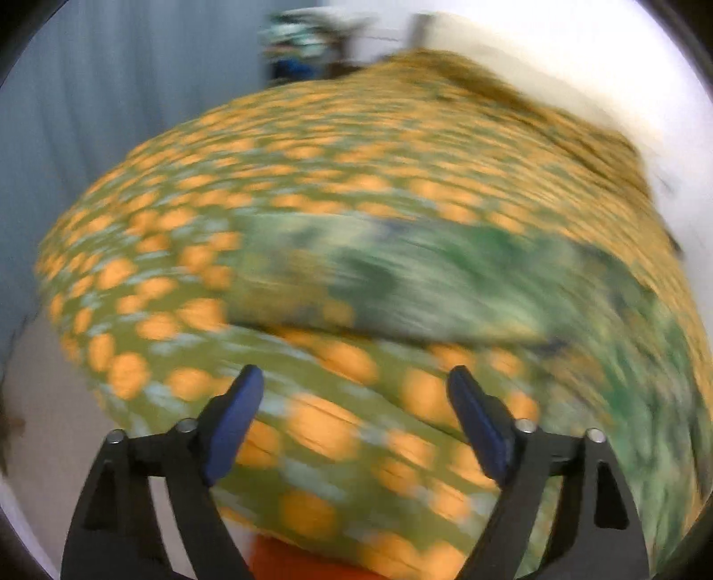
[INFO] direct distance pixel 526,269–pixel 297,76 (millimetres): 1844
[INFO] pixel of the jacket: 424,272
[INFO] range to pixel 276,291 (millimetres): 255
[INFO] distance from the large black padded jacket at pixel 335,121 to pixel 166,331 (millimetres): not in this picture
